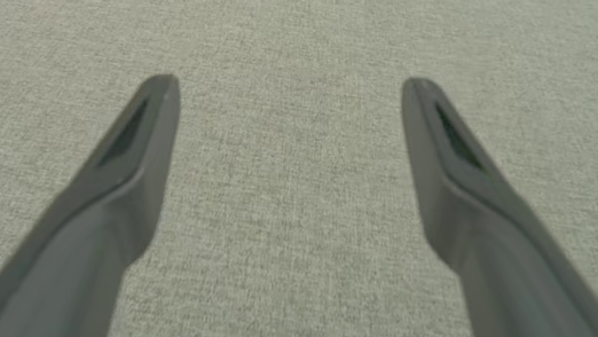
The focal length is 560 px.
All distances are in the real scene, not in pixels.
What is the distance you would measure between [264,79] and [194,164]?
0.206 feet

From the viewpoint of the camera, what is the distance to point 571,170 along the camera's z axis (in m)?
0.255

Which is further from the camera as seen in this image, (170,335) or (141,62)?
(141,62)

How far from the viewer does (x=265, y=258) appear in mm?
206

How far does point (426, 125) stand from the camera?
93 mm

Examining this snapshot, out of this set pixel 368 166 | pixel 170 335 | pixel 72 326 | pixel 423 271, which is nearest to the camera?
pixel 72 326

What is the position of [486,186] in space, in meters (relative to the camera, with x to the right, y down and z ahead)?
(0.026, 0.002, 0.082)

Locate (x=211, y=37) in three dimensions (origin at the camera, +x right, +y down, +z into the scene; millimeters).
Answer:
(-45, -68, 285)

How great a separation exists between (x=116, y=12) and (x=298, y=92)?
0.111 meters

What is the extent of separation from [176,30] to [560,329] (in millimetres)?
252

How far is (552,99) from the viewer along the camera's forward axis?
0.290 metres

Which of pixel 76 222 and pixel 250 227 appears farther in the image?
pixel 250 227

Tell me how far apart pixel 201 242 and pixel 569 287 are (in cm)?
15.1

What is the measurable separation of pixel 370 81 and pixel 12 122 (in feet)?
0.540

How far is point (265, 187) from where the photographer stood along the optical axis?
22.5 cm

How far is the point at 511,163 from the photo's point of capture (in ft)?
0.832

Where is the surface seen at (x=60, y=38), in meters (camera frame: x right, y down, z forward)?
(-0.119, -0.064, 0.268)

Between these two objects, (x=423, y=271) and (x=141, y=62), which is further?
(x=141, y=62)

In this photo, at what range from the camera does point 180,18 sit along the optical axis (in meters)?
0.291

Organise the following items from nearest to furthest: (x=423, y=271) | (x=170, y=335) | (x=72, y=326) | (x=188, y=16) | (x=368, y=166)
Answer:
(x=72, y=326)
(x=170, y=335)
(x=423, y=271)
(x=368, y=166)
(x=188, y=16)

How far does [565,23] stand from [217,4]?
0.220 meters

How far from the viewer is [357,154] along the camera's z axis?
0.244 metres

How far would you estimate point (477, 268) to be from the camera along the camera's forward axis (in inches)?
3.07
